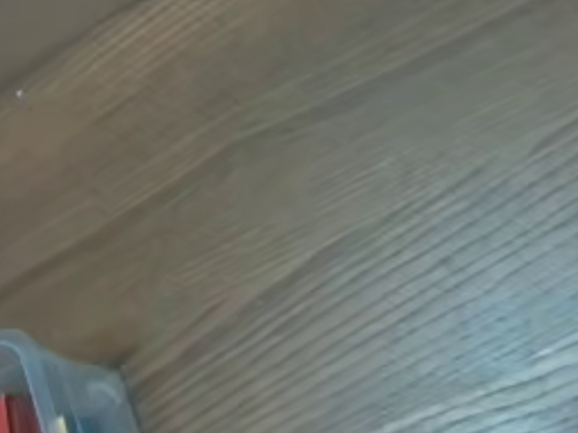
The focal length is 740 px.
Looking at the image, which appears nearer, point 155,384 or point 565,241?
point 565,241

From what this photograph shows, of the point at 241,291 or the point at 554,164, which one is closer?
the point at 554,164

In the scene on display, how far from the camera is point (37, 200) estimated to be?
584 mm

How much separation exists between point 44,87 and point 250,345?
282 mm

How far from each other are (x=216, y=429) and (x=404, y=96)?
248mm

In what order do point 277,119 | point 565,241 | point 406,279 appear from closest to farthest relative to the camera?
point 565,241, point 406,279, point 277,119

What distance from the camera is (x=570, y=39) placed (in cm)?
44.9

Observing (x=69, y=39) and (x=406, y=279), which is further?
(x=69, y=39)

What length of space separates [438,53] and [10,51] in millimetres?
343

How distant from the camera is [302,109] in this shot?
513mm

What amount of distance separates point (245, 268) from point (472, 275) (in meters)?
0.152

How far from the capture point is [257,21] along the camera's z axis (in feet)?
1.801

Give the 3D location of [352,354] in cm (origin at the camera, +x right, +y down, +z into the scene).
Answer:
(4.0, 8.6, 45.0)

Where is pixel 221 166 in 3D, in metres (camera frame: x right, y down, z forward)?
(-0.045, -0.034, 0.527)

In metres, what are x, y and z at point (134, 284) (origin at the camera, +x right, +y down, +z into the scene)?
(-0.106, 0.048, 0.528)

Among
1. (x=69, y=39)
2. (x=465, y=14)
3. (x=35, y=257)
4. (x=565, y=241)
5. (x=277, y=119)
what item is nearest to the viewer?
(x=565, y=241)

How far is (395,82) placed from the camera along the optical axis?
490 millimetres

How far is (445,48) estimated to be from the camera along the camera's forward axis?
0.482 meters

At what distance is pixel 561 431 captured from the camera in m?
0.388

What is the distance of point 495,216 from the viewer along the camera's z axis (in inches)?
17.21

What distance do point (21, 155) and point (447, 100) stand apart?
33.6 cm

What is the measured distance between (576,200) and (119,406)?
0.325m

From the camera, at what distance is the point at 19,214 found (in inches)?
23.15
